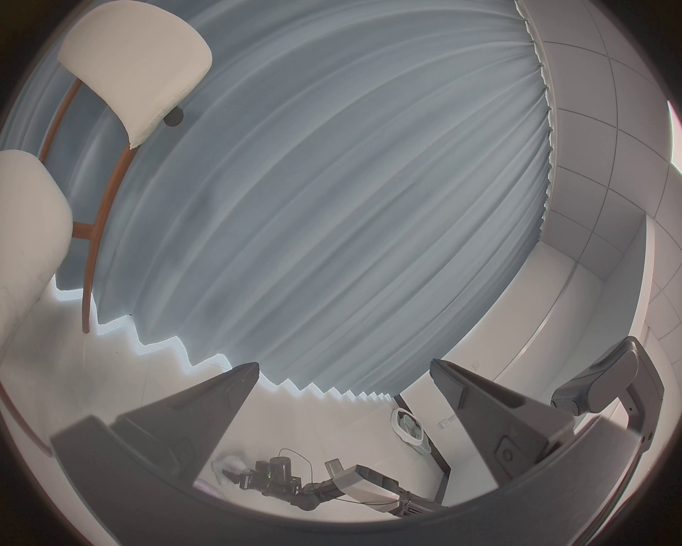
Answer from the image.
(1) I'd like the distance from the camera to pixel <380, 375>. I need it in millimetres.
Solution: about 1272 millimetres
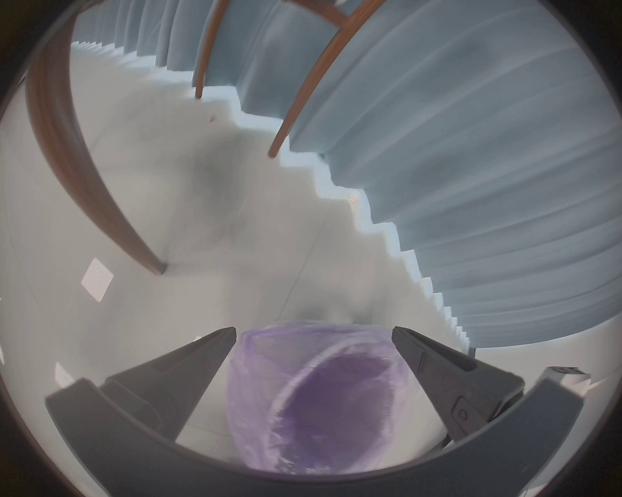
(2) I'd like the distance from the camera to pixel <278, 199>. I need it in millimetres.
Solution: about 447 millimetres
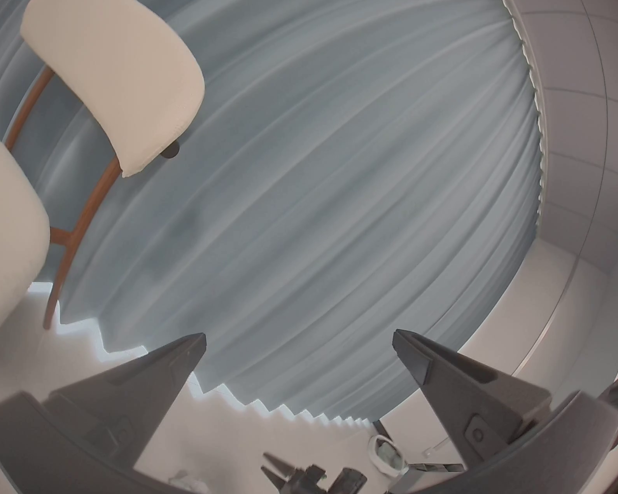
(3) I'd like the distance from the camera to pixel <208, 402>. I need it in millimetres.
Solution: about 670 millimetres
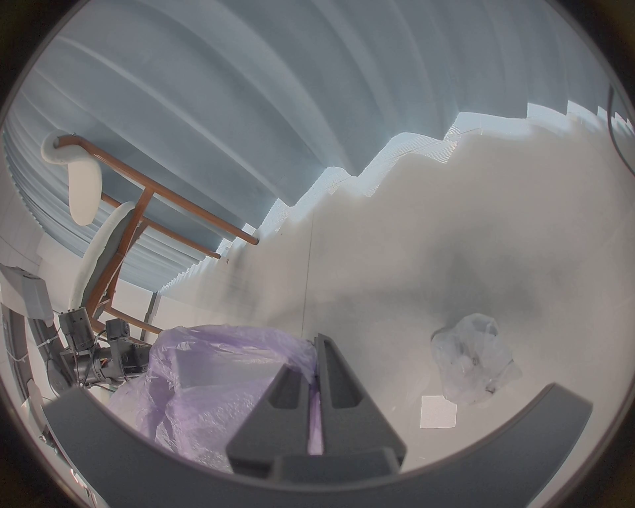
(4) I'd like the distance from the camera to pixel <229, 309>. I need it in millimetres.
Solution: about 547 millimetres
